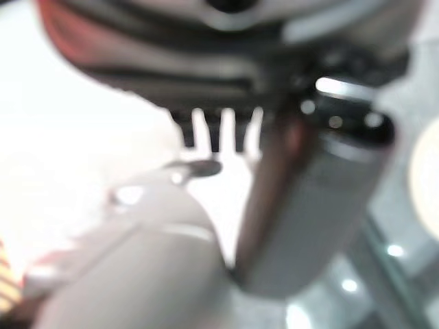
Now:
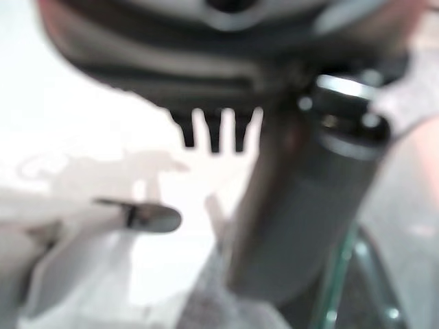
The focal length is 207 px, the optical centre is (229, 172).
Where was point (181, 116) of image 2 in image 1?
on the gripper
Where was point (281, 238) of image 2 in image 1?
on the gripper
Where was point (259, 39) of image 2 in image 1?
on the gripper
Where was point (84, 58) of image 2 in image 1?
on the gripper
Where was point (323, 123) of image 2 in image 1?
on the gripper
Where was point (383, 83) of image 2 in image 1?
on the gripper
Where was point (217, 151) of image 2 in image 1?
on the gripper
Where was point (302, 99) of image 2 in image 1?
on the gripper
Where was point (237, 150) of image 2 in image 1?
on the gripper
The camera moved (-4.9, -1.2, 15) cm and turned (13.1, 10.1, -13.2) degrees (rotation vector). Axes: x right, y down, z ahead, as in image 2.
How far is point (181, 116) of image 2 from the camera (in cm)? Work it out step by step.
Match in image 1: it moves with the camera, so can't triangulate
Depth by eye: about 13.7 cm
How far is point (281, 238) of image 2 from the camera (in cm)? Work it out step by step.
Match in image 1: it moves with the camera, so can't triangulate
Depth by eye: about 7.2 cm
